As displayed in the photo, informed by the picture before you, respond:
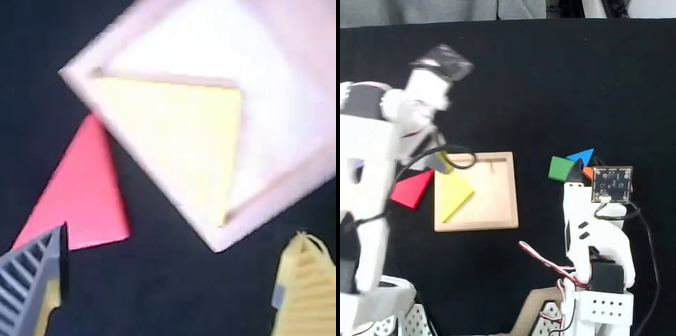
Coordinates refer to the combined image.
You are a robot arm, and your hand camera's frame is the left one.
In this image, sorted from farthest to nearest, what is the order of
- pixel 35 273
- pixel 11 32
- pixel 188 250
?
pixel 188 250, pixel 11 32, pixel 35 273

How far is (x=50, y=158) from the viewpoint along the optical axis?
25.1cm

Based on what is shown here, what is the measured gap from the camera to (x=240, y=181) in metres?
0.26

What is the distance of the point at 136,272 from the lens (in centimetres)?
26.7

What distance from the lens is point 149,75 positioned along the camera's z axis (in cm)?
23.9

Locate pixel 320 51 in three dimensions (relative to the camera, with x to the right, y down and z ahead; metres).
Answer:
(0.070, -0.055, 0.246)

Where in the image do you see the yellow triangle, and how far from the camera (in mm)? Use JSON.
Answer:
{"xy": [182, 133], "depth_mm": 243}

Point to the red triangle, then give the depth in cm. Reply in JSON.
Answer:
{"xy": [80, 199], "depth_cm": 25.2}

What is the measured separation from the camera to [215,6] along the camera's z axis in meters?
0.24

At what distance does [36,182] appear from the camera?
0.25 meters

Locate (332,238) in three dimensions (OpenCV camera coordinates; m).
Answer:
(0.081, 0.036, 0.265)

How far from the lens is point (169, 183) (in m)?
0.25

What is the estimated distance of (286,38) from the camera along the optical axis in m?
0.24

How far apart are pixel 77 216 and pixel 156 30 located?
10.2 cm

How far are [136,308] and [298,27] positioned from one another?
164mm

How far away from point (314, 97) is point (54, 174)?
0.436 feet

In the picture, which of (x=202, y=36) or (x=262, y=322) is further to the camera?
(x=262, y=322)

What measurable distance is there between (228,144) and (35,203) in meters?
0.10

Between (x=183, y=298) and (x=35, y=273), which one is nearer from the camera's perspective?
(x=35, y=273)
